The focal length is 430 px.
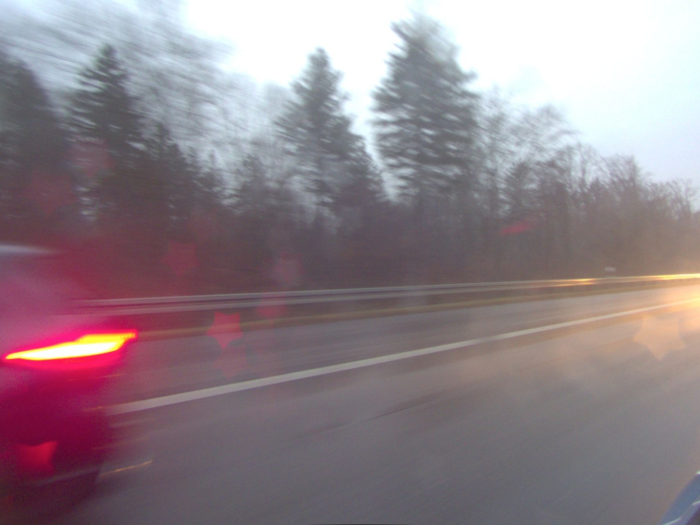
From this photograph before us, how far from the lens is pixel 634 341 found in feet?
26.2

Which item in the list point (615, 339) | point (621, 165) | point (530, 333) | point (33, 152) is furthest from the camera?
point (621, 165)

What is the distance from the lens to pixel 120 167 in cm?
1802

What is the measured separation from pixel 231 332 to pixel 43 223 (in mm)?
7363

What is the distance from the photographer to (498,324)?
10.3m

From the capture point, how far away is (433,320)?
11064 millimetres

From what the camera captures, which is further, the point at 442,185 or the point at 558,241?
the point at 558,241

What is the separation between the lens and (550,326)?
995cm

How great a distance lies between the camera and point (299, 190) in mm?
17325

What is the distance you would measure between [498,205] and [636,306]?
2844cm

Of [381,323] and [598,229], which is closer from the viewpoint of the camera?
[381,323]

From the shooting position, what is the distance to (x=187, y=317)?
13.2m

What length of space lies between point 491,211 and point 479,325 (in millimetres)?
42677

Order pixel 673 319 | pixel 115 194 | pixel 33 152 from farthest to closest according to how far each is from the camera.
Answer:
pixel 115 194, pixel 33 152, pixel 673 319

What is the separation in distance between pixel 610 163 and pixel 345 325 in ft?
231

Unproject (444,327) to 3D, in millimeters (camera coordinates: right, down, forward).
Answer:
(2114, 1403, 9613)

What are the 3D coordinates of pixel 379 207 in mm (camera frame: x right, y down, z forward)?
(1396, -2491, 20452)

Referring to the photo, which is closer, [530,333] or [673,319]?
[530,333]

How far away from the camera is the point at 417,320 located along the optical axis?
10873 millimetres

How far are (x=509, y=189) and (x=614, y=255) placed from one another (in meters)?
12.2

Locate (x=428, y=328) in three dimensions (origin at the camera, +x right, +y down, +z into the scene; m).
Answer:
(1.74, 1.41, 9.60)

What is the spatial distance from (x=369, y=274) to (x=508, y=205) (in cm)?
2888

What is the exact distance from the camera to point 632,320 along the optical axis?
10.8m
